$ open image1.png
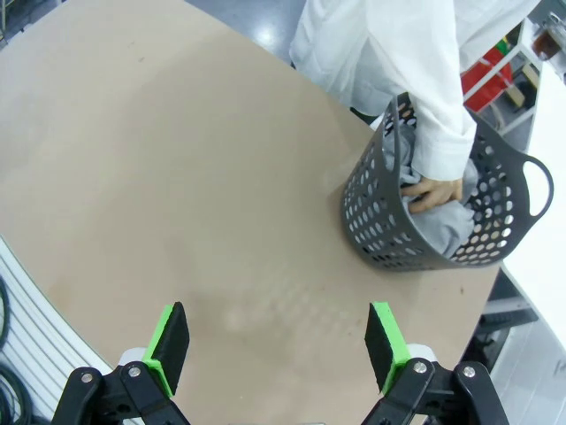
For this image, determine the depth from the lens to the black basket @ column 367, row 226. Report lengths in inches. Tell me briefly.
Approximately 16.5 inches.
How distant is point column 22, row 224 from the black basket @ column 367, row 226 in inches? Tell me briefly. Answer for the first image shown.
Around 21.2 inches.
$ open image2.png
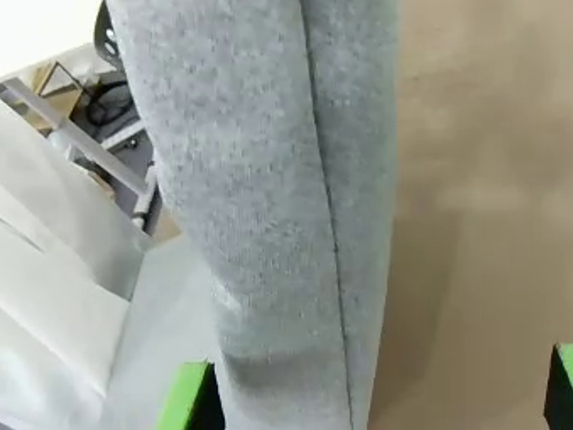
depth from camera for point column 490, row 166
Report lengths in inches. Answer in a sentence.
I'd say 20.3 inches.
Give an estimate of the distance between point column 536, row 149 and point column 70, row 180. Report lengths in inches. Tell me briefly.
Looks like 19.4 inches.
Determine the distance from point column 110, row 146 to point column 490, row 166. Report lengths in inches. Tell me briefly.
Estimated: 83.0 inches.
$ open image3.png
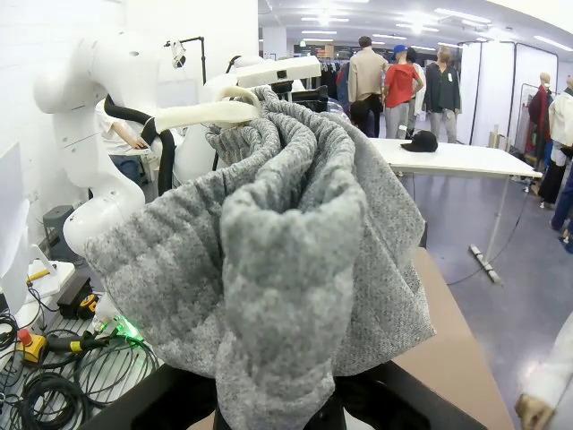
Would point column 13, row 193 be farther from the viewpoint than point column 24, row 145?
No
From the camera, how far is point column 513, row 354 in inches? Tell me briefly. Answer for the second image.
Estimated at 16.7 inches.
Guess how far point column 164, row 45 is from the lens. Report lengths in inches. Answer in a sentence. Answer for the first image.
The camera is 21.6 inches from point column 164, row 45.
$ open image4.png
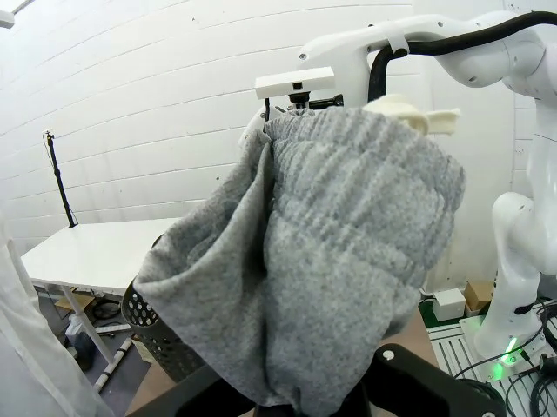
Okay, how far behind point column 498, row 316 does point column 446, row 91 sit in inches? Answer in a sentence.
It's 33.1 inches farther away.
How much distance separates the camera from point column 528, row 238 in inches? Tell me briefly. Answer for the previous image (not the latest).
Somewhere near 100.1 inches.
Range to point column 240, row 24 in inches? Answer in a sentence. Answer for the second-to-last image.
Point column 240, row 24 sits about 139.9 inches away.
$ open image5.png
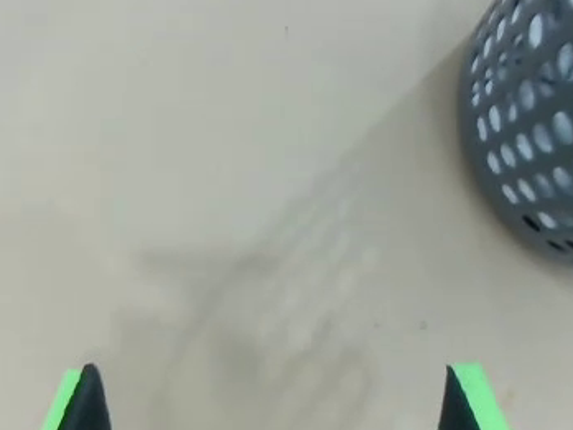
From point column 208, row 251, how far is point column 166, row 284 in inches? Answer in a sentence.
That's roughly 1.2 inches.
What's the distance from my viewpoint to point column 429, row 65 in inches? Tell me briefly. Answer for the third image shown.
About 150.8 inches from the camera.
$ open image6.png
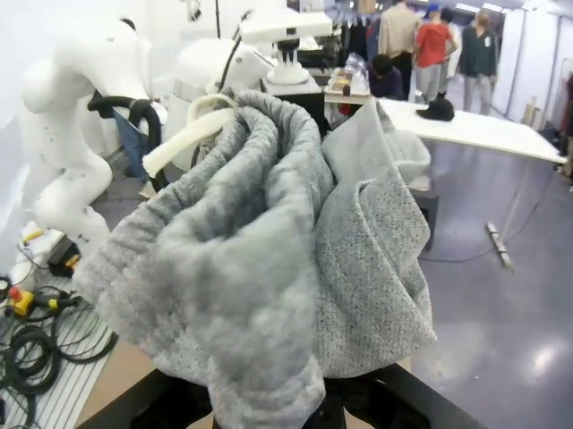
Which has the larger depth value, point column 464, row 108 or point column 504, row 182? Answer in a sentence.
Point column 464, row 108 sits farther back.
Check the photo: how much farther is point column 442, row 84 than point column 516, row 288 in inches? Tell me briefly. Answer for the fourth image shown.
Looks like 34.8 inches.
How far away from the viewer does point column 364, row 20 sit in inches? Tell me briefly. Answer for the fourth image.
55.3 inches, roughly.
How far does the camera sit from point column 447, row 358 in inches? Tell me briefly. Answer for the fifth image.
About 13.9 inches from the camera.
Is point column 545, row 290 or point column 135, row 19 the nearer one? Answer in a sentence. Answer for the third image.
That would be point column 545, row 290.
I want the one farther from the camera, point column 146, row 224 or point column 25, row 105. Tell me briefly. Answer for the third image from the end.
Looks like point column 25, row 105.
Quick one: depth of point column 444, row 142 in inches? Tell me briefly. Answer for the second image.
21.7 inches from the camera.
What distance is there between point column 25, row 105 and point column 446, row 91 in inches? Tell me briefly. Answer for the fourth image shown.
109.0 inches
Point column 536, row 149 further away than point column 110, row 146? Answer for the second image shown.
No
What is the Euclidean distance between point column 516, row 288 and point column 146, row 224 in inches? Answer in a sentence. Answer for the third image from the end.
It comes to 56.1 inches.
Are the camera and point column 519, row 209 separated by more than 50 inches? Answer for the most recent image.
Yes
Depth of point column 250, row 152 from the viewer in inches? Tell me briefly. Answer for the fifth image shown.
Maybe 13.7 inches.
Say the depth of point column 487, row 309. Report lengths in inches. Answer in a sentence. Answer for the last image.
I'd say 65.2 inches.
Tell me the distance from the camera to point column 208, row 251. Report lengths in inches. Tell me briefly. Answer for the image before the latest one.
About 13.3 inches from the camera.
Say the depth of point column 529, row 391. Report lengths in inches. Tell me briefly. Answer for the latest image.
Around 46.3 inches.
